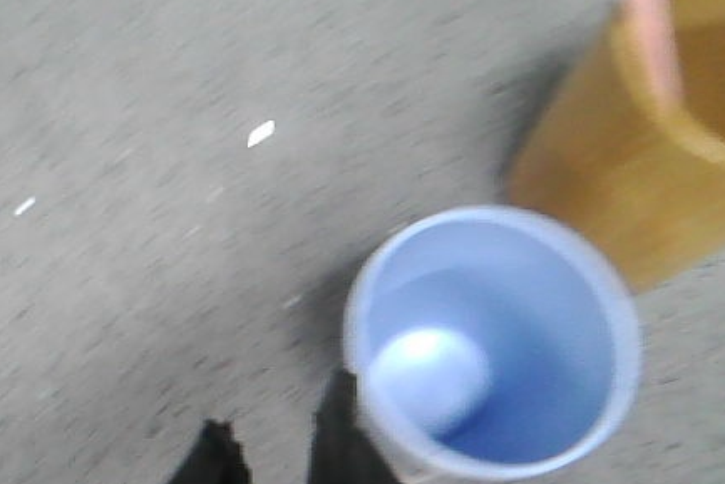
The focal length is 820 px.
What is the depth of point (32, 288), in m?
0.343
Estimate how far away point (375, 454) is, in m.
0.110
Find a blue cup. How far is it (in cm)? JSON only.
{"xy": [493, 339], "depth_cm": 31.3}
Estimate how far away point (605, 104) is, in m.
0.240
